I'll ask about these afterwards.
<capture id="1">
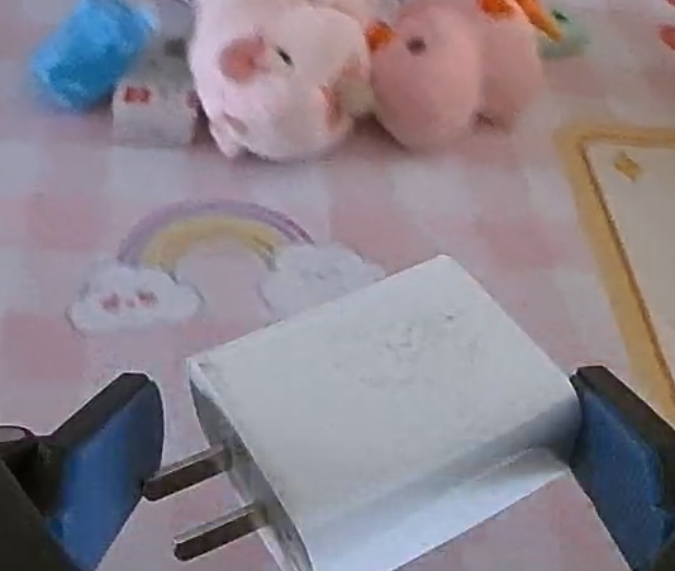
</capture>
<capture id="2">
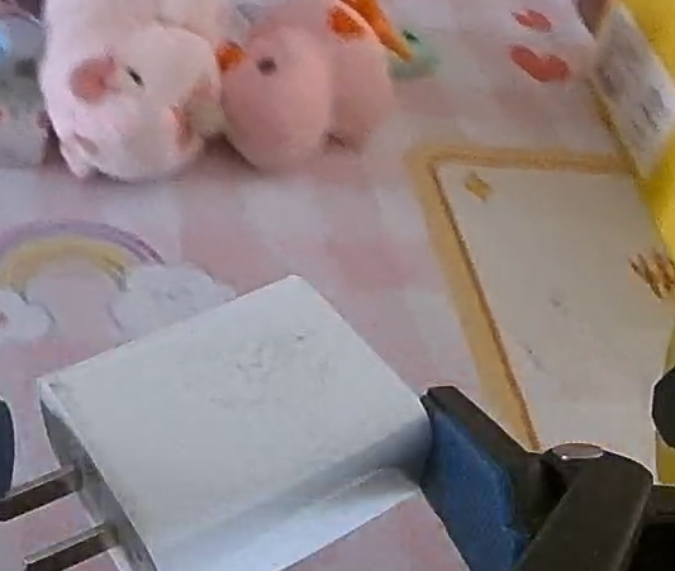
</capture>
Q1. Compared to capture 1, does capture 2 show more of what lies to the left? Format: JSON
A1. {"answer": "no"}

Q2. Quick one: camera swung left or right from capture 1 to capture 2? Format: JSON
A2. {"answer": "right"}

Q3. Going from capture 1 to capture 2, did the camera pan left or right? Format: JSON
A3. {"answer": "right"}

